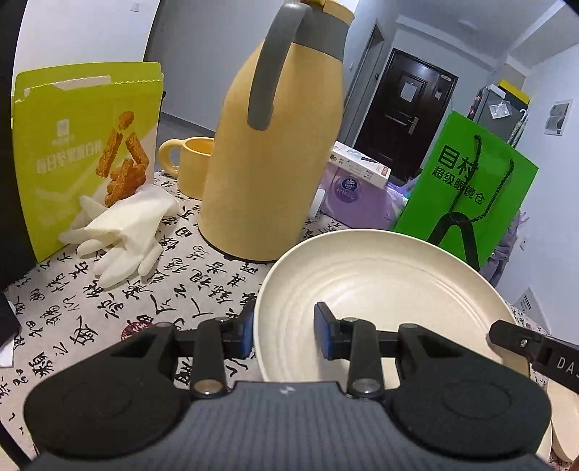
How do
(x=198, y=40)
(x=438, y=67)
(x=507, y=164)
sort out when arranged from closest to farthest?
1. (x=507, y=164)
2. (x=198, y=40)
3. (x=438, y=67)

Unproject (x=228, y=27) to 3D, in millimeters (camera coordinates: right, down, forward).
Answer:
(-693, -2479, 2359)

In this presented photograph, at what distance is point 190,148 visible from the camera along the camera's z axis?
417mm

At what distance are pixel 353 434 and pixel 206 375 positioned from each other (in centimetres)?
4.2

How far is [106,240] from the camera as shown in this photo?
0.819ft

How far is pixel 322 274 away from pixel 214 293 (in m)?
0.133

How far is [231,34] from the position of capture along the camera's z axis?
7.819 feet

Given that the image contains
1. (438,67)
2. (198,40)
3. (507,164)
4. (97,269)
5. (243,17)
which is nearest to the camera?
(97,269)

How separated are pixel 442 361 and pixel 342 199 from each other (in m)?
0.429

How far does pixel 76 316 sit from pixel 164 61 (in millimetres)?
4033

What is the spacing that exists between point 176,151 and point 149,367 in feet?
1.429

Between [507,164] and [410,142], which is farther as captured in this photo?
[410,142]

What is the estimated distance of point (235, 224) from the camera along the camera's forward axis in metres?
0.306

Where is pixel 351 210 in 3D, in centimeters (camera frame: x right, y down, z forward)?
(11.5, -5.6, 47.8)

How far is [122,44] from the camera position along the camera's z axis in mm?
1506

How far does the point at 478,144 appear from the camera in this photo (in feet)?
1.023

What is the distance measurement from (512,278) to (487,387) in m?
1.957

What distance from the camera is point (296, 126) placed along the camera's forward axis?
24.5cm

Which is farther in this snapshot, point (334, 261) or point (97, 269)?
point (97, 269)

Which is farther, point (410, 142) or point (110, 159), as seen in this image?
point (410, 142)

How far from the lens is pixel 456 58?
118.95 inches

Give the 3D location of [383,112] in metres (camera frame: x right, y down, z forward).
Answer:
(1.644, -2.207, 4.084)

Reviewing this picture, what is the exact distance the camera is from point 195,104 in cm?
294.9
